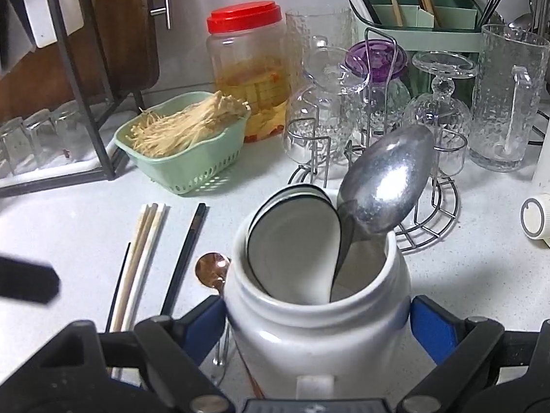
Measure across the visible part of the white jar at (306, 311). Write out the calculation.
Actual span ~ 6.7 cm
Edges: (226, 303), (406, 323)
Span in the image = sqrt((406 - 226)**2 + (323 - 303)**2) = 181 px
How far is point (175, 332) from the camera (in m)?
0.10
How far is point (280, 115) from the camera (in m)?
0.45
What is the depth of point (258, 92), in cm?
41.6
